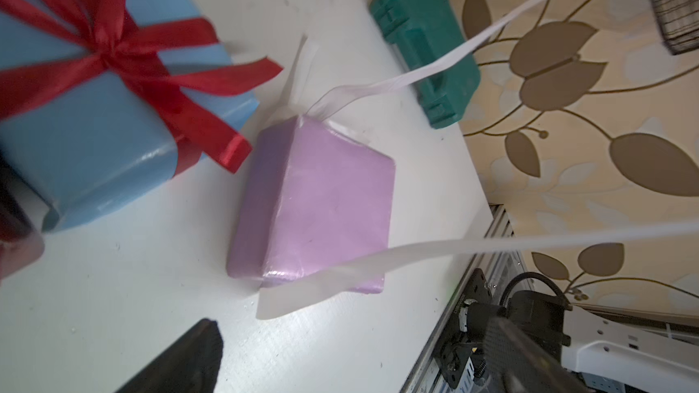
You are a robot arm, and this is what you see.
how much further forward from the gripper tips to the red bow
Report lengths in millimeters.
=> around 109 millimetres
How far are you from the lilac box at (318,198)? Measure from the fingertips. Report lengths in millimeters.
=> around 148 millimetres
how much left or right till im lined up with the red bow
Report lengths in millimeters.
=> left by 126 millimetres
